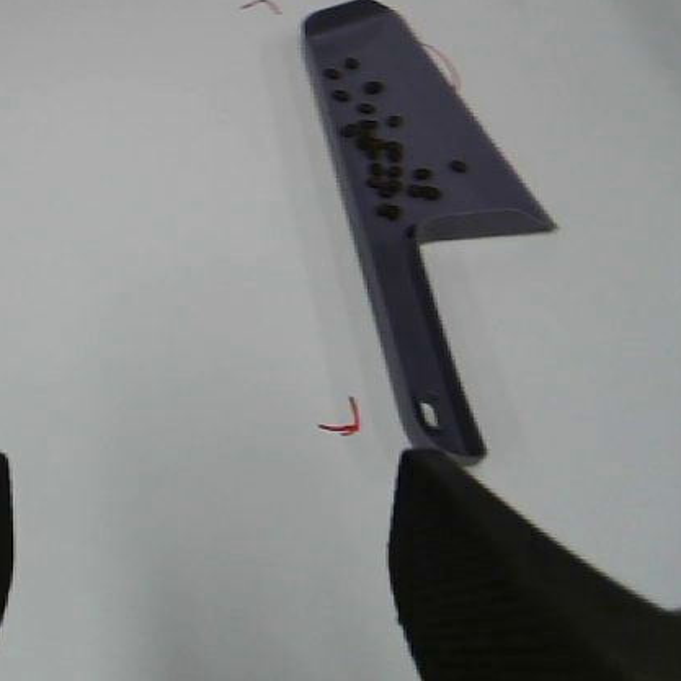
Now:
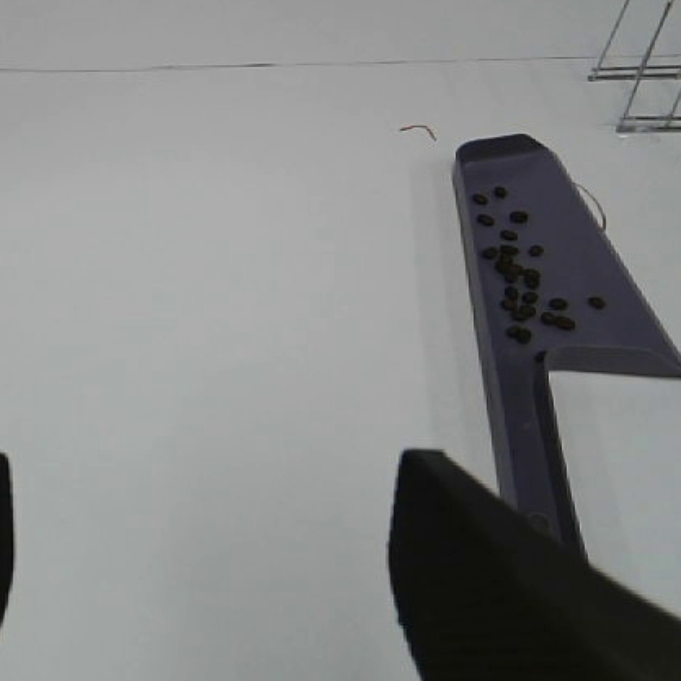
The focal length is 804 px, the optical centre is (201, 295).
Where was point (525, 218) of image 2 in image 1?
[379, 87]
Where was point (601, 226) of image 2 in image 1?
[454, 85]
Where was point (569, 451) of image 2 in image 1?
[449, 321]
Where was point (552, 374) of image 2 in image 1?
[424, 247]
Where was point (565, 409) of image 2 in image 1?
[440, 280]
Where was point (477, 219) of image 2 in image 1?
[332, 96]
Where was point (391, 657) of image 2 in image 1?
[307, 560]
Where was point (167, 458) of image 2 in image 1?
[51, 405]
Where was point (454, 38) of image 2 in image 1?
out of view
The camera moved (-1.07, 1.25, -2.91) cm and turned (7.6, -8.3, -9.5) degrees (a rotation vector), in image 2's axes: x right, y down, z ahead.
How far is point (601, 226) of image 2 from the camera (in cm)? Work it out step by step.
Same point in image 1: (454, 85)
Lens distortion: small
Without the rotation = (454, 85) rotated by (-7.6, 8.3, 9.5) degrees = (606, 242)
Parallax in y = 242 − 226 = 16 px
Pixels from centre = 242 − 295 = -53 px
Depth = (focal length × move down − pixels from centre × move ahead) / parallax = (804 × 1.25 − (-53) × (-2.91)) / 16 = (1005 − 154.23) / 16 = 850.77 / 16 = 53.2 cm
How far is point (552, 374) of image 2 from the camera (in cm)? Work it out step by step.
Same point in image 1: (424, 247)
Lens distortion: small
Without the rotation = (424, 247) rotated by (-7.6, 8.3, 9.5) degrees = (553, 404)
Parallax in y = 404 − 374 = 30 px
Pixels from centre = 404 − 295 = 109 px
Depth = (focal length × move down − pixels from centre × move ahead) / parallax = (804 × 1.25 − 109 × (-2.91)) / 30 = (1005 − (-317.19)) / 30 = 1322.19 / 30 = 44.1 cm
